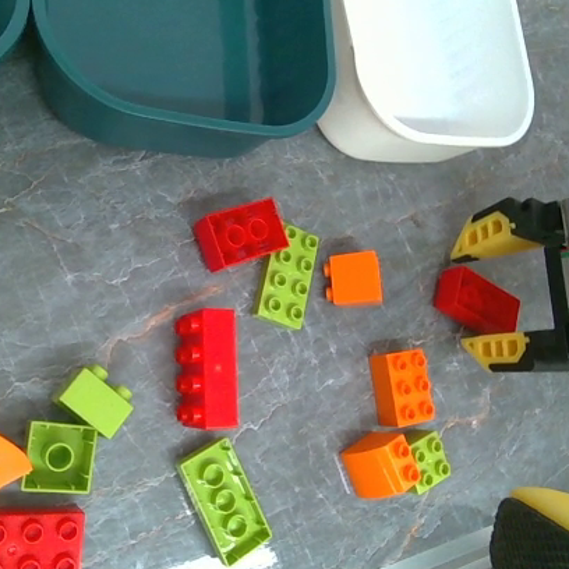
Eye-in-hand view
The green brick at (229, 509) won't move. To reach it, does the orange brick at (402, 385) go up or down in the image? down
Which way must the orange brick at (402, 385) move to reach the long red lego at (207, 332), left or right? left
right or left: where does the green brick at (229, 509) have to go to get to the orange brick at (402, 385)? right
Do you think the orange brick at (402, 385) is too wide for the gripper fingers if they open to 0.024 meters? Yep.
